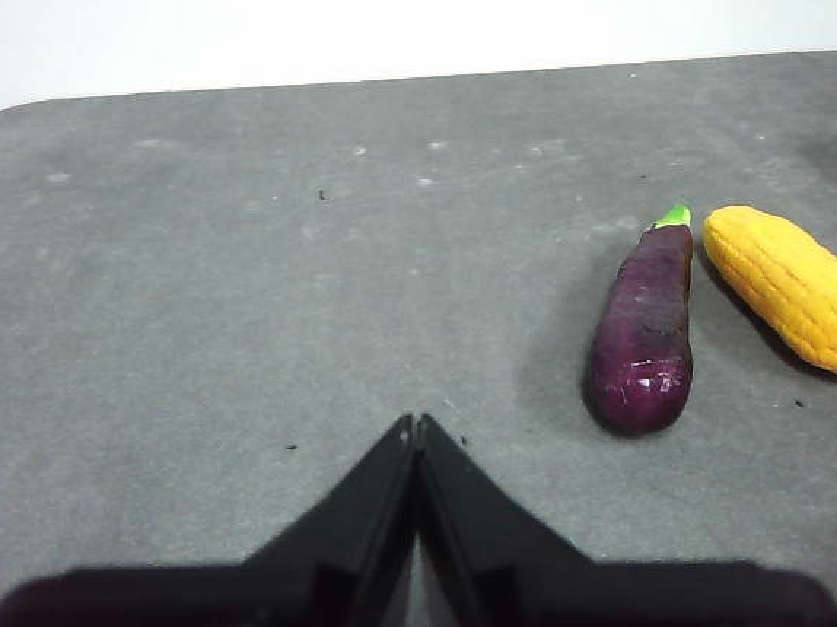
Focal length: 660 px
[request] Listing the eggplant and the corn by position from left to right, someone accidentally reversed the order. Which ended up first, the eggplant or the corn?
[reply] the corn
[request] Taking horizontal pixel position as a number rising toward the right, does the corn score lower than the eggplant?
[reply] no
